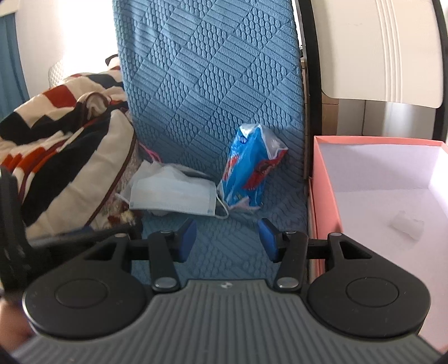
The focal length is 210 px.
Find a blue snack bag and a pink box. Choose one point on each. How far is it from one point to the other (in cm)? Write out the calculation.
Blue snack bag: pixel (257, 151), depth ≈ 33.1 cm
Pink box: pixel (369, 183), depth ≈ 34.1 cm
Offset across the image ≈ 24.0 cm
Depth offset = 34.1 - 33.1 = 1.0 cm
Straight-line distance = sqrt(offset across the image^2 + depth offset^2) = sqrt(24.0^2 + 1.0^2) = 24.0 cm
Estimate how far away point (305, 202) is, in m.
0.371
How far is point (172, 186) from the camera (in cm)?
37.4
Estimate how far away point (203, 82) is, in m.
0.348
